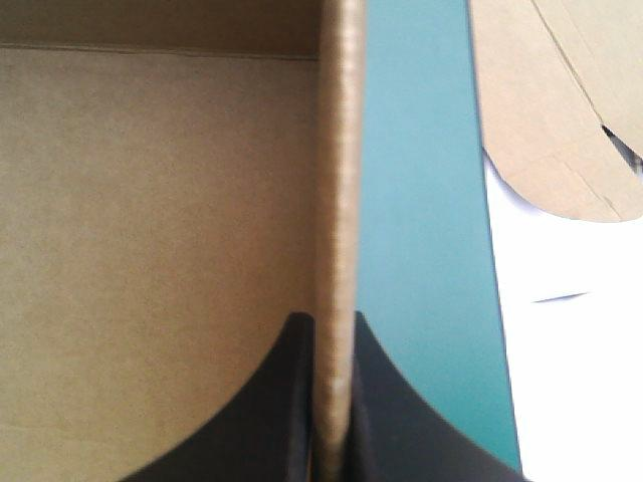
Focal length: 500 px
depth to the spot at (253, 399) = 8.1 cm
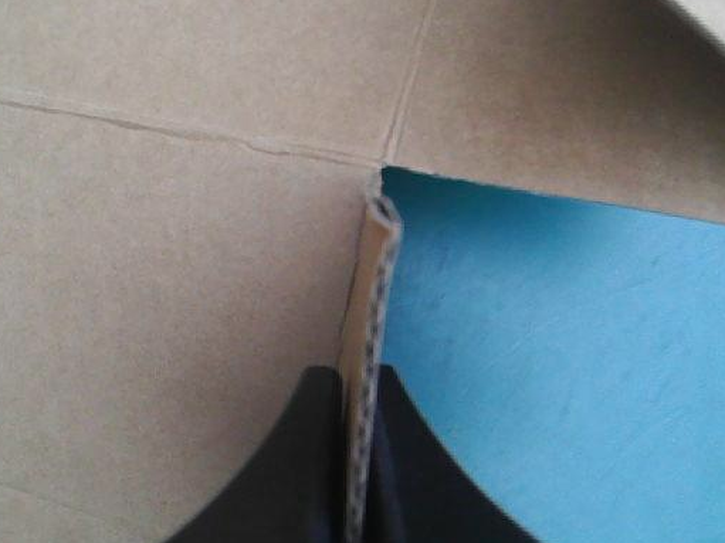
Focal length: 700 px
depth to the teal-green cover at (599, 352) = 23.9 cm
